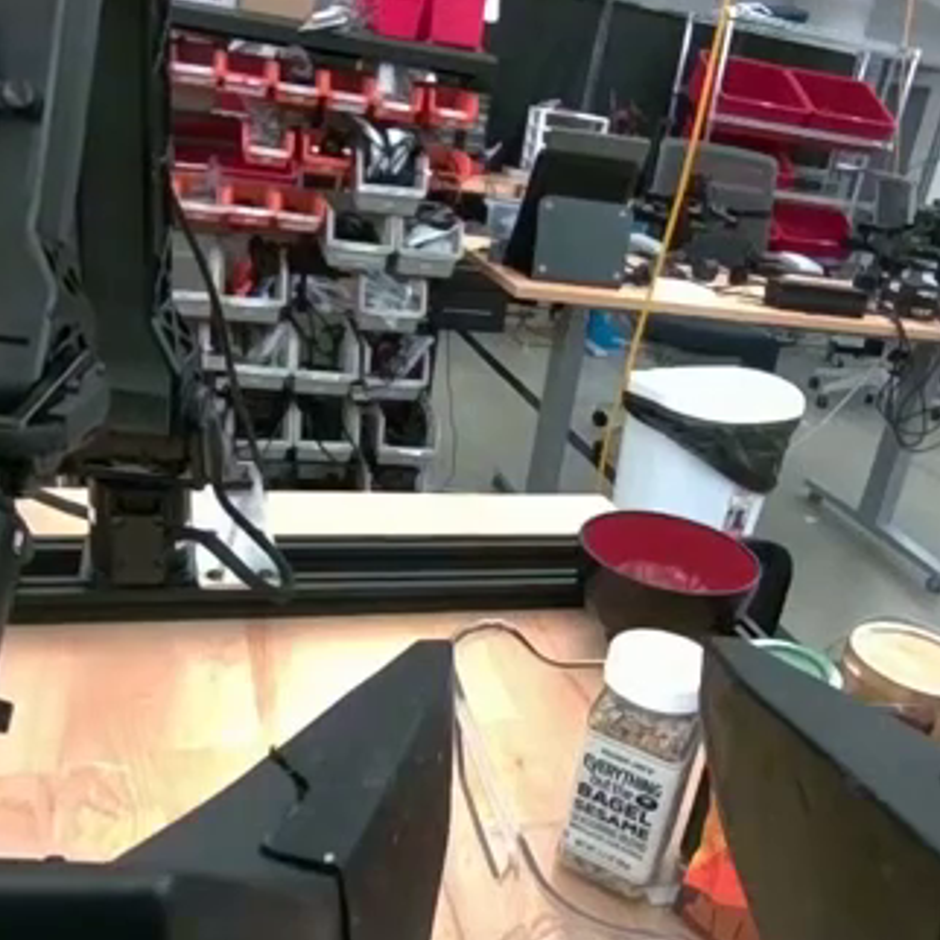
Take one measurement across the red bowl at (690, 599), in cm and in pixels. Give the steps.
Physical span ≈ 11.2 cm
Edges: (585, 573), (760, 573)
Span in pixels = 760 − 585 = 175 px
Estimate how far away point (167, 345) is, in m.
0.48
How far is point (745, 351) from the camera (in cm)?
301.8
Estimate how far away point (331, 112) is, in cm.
194.8
